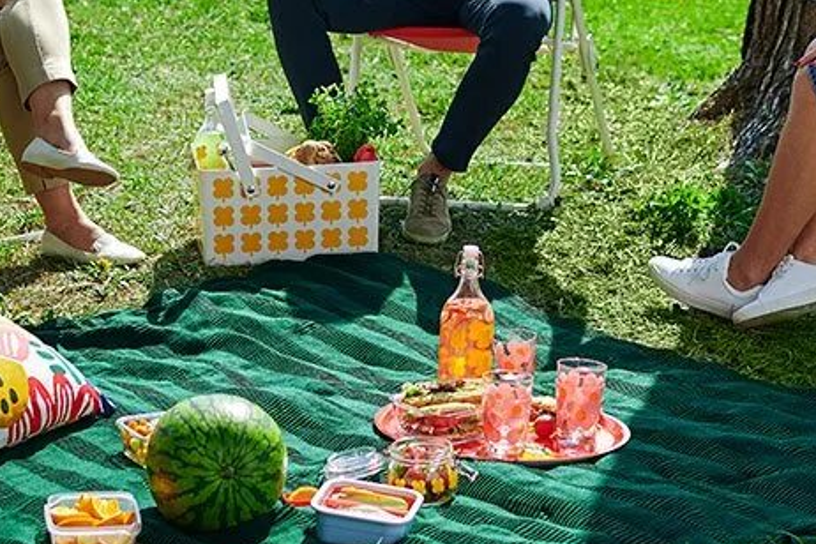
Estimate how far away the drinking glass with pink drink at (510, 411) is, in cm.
377.3
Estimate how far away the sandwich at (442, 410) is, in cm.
380.1
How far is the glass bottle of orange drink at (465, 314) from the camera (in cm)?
398.6
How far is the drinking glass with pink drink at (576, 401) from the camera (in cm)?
377.1
